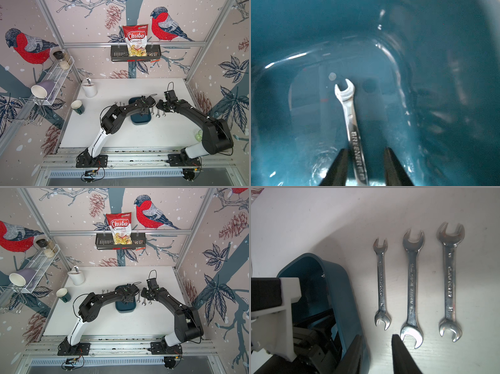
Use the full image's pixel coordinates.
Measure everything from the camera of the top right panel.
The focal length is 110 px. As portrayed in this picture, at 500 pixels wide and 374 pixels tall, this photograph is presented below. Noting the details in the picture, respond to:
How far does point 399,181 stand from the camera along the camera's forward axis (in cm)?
6.3

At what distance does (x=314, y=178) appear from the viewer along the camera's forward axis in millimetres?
89

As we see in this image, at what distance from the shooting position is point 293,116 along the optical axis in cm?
8.8

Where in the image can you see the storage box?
(450, 78)

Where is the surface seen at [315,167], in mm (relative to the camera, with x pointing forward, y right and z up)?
(89, -50, -57)

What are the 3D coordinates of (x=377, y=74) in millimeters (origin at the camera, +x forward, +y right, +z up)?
(93, 1, 14)

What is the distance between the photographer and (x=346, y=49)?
0.293 feet

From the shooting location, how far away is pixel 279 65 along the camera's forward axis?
0.085m

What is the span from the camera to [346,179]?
0.293 ft

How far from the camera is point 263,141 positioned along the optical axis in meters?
0.087

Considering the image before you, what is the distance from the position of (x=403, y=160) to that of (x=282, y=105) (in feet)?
0.360

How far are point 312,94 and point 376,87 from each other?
53mm

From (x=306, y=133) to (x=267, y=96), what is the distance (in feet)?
0.143

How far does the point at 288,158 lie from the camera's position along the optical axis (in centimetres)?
8.9

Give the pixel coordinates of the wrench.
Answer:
(350, 113)

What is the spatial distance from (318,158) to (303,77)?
6.5 cm
